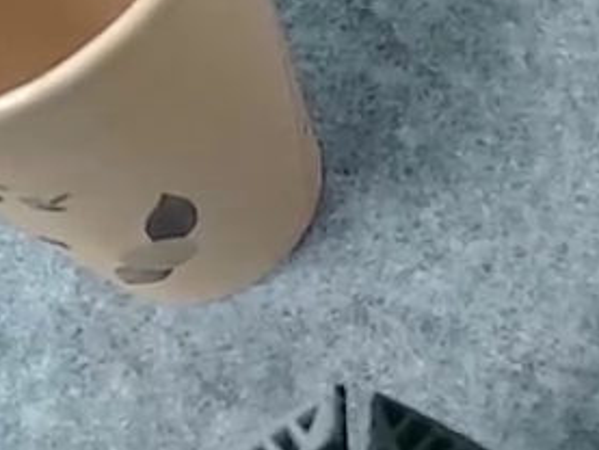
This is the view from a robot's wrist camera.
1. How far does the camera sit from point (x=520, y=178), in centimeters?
16.5
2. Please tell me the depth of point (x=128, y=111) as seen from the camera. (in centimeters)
11.9
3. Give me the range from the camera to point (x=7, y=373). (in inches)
7.2
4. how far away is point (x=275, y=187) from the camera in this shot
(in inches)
6.2
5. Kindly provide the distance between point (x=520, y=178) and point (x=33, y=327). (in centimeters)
9.1
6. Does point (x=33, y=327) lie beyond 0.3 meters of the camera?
No.
